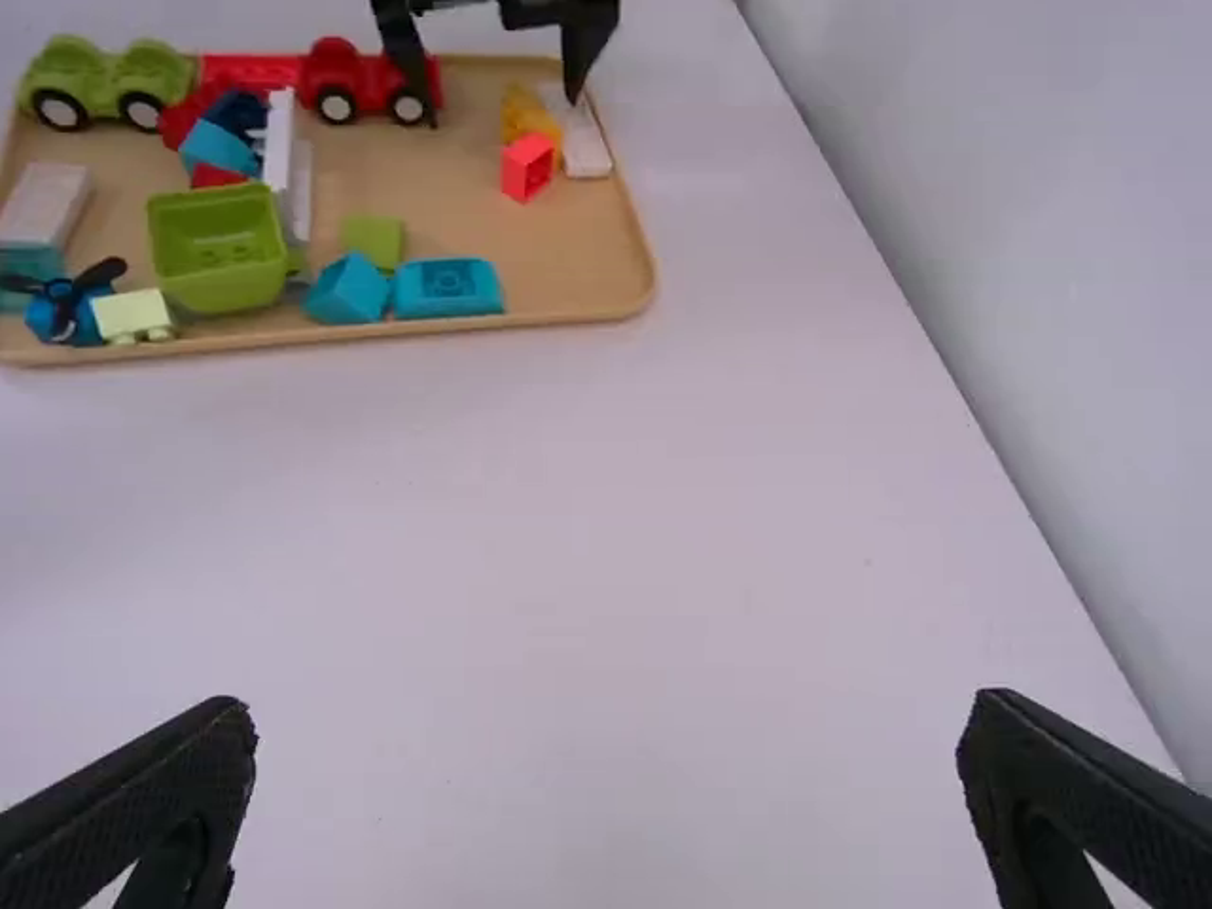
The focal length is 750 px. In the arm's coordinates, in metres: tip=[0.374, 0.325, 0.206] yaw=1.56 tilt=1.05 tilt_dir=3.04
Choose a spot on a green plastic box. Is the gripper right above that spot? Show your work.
Green plastic box: at (220, 260)
Going straight down, the gripper lands at: (520, 885)
Gap right in the image ≈ -0.187 m
Gap up in the image ≈ 0.299 m
Image right, in the arm's axes = (cos(yaw), sin(yaw)) = (cos(1.56), sin(1.56)) = (0.011, 1.000)
Image up, in the arm's axes = (-sin(yaw), cos(yaw)) = (-1.000, 0.011)
Move = gap right * image right + gap up * image up = -0.187 * (0.011, 1.000) + 0.299 * (-1.000, 0.011) = (-0.301, -0.184) m
Target = tip + move = (0.374, 0.325) + (-0.301, -0.184) = (0.073, 0.141) m
Length of the move = sqrt((-0.301)^2 + (-0.184)^2) = 0.353 m
Lined up (within 0.02 m)? 0.353 >= 0.02, so no
